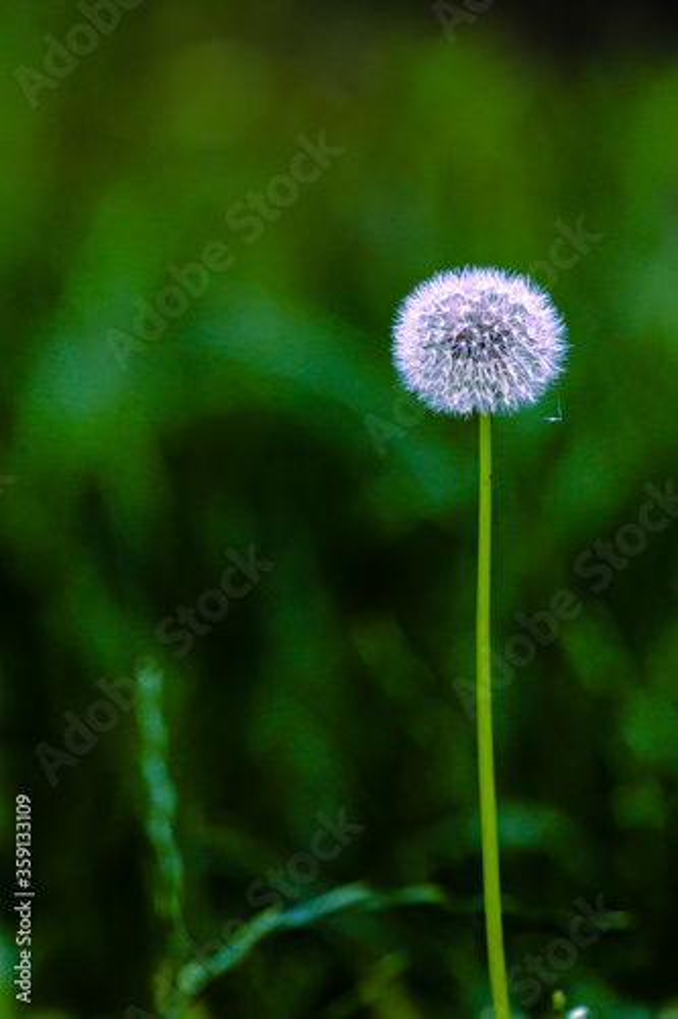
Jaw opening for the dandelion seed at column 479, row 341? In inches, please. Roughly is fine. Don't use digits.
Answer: Two inches.
